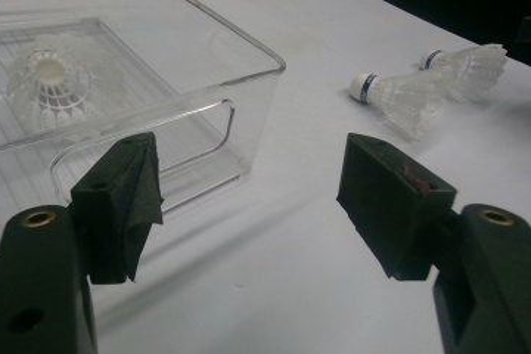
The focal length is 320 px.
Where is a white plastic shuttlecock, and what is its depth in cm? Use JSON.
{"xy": [472, 65], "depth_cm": 34.5}
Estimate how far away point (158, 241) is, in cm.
16.9
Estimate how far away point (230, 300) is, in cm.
15.5
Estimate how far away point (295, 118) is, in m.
0.274
